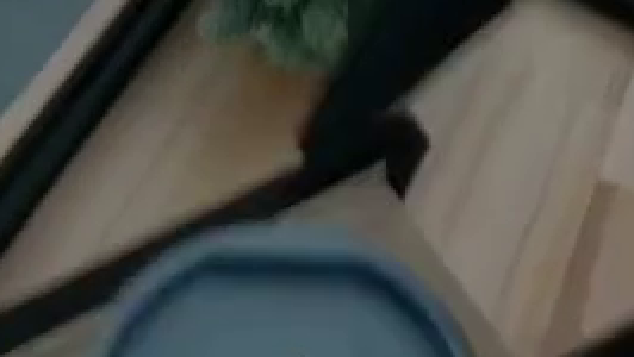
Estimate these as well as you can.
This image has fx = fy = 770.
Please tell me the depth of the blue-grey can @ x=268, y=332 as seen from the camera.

around 125 mm

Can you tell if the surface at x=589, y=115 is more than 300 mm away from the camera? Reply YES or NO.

YES

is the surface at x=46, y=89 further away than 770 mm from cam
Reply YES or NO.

NO

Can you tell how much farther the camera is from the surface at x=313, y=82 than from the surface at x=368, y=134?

around 269 mm

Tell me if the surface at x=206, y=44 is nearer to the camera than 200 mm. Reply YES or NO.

NO

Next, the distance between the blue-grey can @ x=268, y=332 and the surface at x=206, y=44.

around 327 mm

